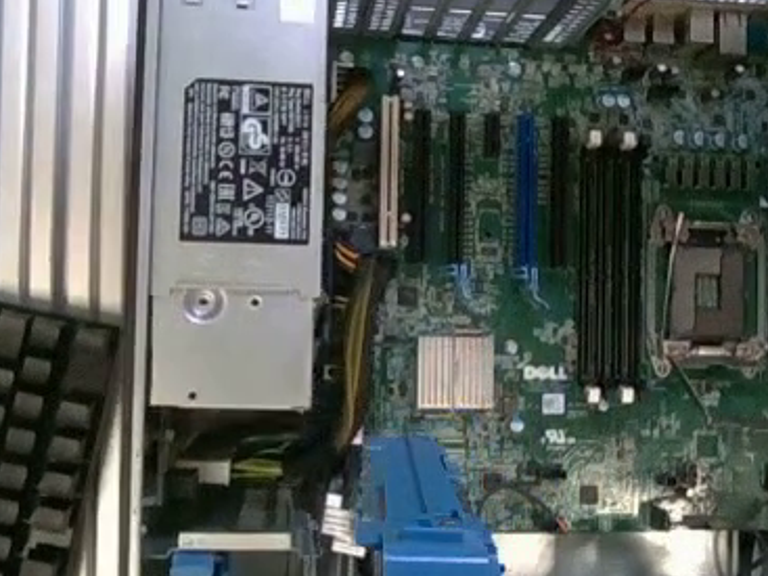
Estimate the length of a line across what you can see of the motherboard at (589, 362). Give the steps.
True size ≈ 28.5 cm
Opposite edges: (586, 53), (592, 529)
Size in pixels = √((592 - 586)² + (529 - 53)²) = 476 px
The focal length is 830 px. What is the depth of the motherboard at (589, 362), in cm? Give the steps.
Distance from the camera = focal length · true size / size in pixels = 830 · 28.5 / 476 = 49.7 cm
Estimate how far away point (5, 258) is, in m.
0.479
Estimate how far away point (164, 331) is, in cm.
32.0
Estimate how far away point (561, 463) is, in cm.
48.6
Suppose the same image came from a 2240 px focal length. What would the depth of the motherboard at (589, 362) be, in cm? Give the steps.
Distance from the camera = focal length · true size / size in pixels = 2240 · 28.5 / 476 = 134.1 cm
